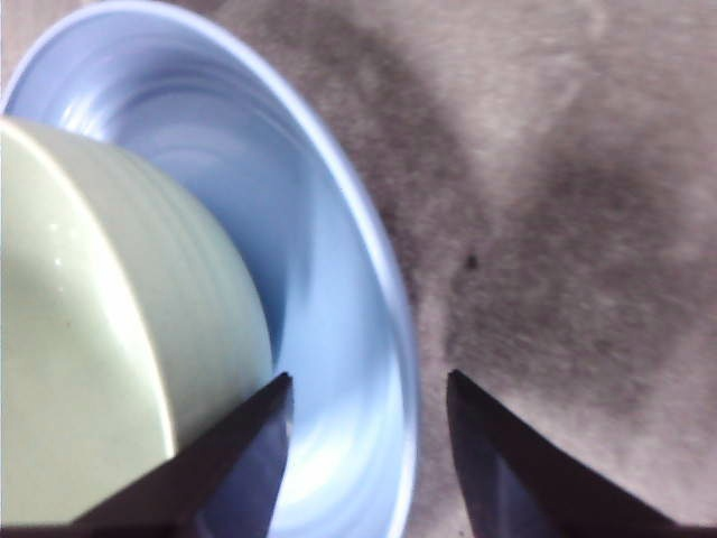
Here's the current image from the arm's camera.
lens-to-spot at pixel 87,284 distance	20.6 centimeters
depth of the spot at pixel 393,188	13.4 centimeters
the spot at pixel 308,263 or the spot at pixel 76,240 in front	the spot at pixel 308,263
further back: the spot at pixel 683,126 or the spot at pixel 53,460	the spot at pixel 53,460
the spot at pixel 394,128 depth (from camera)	13.0 centimeters
